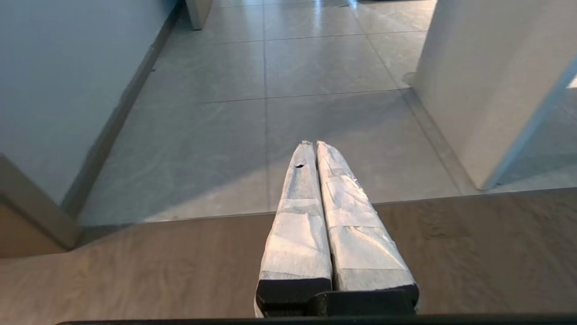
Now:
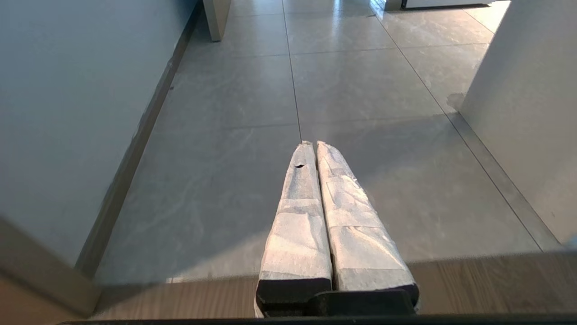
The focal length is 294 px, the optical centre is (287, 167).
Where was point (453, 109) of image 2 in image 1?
[407, 85]
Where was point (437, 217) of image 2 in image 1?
[377, 171]
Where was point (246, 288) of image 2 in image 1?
[207, 227]
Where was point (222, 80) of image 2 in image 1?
[199, 62]
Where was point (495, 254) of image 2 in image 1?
[422, 199]
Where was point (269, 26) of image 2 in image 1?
[248, 16]
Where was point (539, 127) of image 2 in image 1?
[463, 90]
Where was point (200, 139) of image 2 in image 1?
[176, 112]
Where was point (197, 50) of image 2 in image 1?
[179, 37]
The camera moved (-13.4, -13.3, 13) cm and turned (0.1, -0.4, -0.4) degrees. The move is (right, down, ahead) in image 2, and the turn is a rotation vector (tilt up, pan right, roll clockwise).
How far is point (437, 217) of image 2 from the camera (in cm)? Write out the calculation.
Same point in image 1: (377, 171)
Lens distortion: small
With the camera's turn undone = (377, 171) rotated by (-0.1, 0.4, 0.4) degrees = (379, 172)
Shift in x = 379 - 437 = -58 px
Pixels from centre = 379 - 287 = 92 px
Depth = (focal length * move right - pixels from centre * move ahead) / shift = (294 * (-13.4) - 92 * 13) / (-58) = (-3939.6 - 1196) / (-58) = -5135.6 / (-58) = 88.5 cm
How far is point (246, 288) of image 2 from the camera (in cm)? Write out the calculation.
Same point in image 1: (207, 227)
Lens distortion: small
With the camera's turn undone = (207, 227) rotated by (-0.1, 0.4, 0.4) degrees = (209, 227)
Shift in y = 227 - 288 = -61 px
Pixels from centre = 227 - 167 = 60 px
Depth = (focal length * move down - pixels from centre * move ahead) / shift = (294 * (-13.3) - 60 * 13) / (-61) = (-3910.2 - 780) / (-61) = -4690.2 / (-61) = 76.9 cm
